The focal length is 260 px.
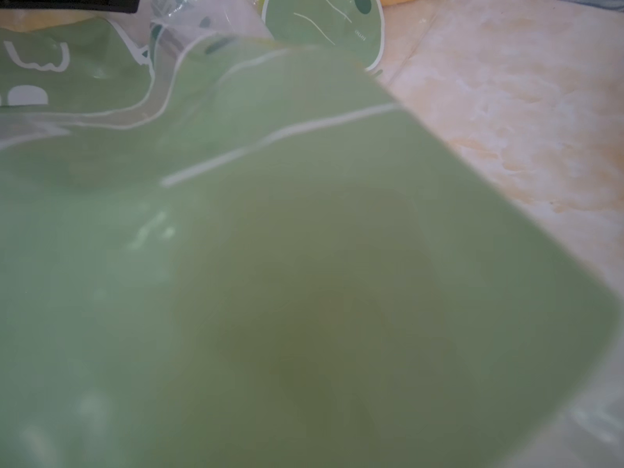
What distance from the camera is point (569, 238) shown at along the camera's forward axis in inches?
6.48

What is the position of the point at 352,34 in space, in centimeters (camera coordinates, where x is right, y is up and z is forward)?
(3.3, 15.6, 21.7)

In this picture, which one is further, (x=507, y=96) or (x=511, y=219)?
(x=507, y=96)

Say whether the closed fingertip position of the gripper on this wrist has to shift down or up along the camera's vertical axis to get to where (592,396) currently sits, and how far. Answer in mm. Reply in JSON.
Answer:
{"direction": "down", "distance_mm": 23}

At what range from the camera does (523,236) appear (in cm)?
16.8

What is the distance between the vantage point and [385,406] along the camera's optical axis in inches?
2.85

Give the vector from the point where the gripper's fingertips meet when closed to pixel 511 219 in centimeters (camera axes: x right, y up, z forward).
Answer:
(13.0, 5.6, 7.5)

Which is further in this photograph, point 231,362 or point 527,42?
point 527,42

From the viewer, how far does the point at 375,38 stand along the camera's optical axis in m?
0.22

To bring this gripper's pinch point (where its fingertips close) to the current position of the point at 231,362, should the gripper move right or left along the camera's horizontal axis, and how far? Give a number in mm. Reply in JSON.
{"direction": "left", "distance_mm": 37}

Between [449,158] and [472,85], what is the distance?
0.253 ft

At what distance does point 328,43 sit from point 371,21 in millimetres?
41

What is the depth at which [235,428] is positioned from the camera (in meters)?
0.12

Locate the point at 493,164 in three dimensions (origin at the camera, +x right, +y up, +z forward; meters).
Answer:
(0.125, 0.045, 0.187)

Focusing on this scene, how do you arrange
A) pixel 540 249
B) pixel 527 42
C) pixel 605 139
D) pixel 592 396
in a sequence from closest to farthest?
pixel 592 396 < pixel 540 249 < pixel 605 139 < pixel 527 42

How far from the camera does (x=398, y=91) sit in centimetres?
21.6

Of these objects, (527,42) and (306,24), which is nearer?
(306,24)

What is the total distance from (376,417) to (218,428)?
1.91 inches

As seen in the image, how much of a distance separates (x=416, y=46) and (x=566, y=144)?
139 millimetres

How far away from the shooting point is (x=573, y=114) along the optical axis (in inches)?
8.06

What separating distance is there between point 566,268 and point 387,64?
0.19 meters

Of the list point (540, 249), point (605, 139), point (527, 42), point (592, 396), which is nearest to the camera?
point (592, 396)

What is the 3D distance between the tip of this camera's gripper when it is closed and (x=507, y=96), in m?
0.25

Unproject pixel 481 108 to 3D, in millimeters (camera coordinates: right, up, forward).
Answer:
(131, 91, 208)

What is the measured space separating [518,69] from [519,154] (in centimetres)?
9.1

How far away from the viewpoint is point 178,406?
12.5cm

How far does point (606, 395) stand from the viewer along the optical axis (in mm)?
132
